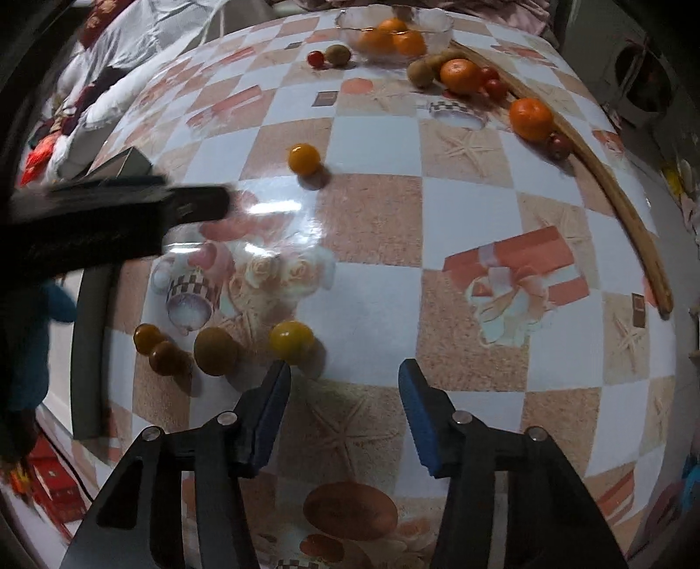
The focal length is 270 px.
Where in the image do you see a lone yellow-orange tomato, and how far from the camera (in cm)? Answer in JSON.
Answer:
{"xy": [305, 159], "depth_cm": 15.3}

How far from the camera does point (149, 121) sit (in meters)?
0.249

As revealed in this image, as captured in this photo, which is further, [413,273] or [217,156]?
[217,156]

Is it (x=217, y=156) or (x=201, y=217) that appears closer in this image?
(x=201, y=217)

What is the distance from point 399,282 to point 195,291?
0.430ft

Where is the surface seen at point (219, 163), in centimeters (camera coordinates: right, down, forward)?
(-10.3, -11.3, 18.8)

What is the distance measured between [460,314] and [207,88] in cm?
38.5

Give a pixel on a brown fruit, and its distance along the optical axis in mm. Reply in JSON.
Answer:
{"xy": [215, 351], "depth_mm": 128}

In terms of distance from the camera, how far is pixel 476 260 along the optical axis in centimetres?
13.7

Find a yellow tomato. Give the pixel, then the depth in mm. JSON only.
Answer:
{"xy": [292, 342], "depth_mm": 126}

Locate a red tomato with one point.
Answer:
[315, 58]

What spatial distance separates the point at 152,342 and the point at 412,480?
0.585ft

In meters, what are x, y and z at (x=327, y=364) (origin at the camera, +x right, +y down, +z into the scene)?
(-0.008, 0.034, 0.138)

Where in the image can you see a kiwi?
(337,54)

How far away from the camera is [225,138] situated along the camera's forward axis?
196mm

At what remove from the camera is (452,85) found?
0.519ft

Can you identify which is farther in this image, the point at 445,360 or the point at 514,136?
the point at 514,136

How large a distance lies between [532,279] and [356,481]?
150 mm

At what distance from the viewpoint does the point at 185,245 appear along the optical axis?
0.566 ft

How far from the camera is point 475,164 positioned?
5.97 inches

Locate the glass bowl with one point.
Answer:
[437,26]

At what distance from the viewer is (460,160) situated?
154 millimetres

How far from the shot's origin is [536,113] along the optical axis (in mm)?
123
